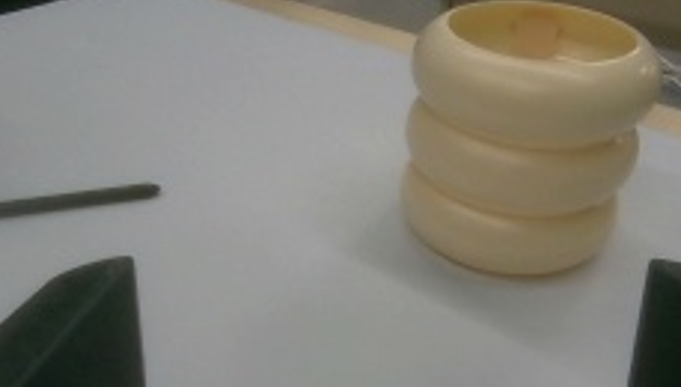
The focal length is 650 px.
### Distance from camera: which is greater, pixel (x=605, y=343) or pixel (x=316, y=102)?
pixel (x=316, y=102)

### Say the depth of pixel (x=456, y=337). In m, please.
around 0.264 metres

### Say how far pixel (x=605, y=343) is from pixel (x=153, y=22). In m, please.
around 0.460 metres

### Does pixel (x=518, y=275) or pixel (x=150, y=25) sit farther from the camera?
pixel (x=150, y=25)

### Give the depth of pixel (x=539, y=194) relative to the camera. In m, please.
around 0.267 metres

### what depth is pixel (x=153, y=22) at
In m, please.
around 0.571 metres

